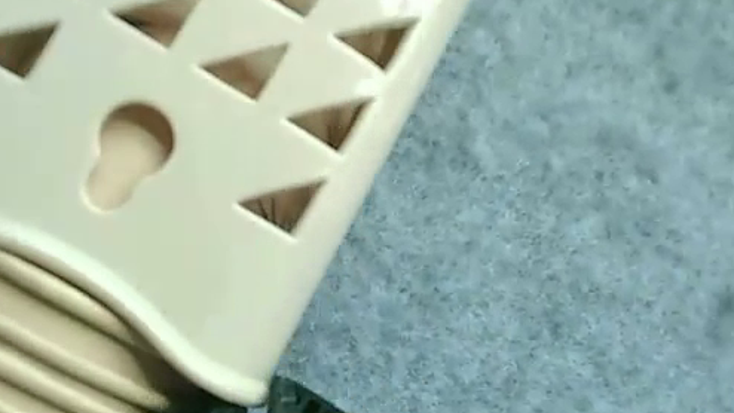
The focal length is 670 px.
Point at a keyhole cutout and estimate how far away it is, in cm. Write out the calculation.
Pixel: (135, 138)
Edges: (119, 206), (145, 106)
Apparent span = sqrt((145 - 119)^2 + (206 - 106)^2) = 103 px
Real span ≈ 1.8 cm
Distance = focal length * real span / apparent span = 670 * 1.8 / 103 = 11.7 cm
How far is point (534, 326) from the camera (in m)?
0.211
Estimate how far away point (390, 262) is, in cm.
20.1
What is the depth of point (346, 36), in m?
0.124
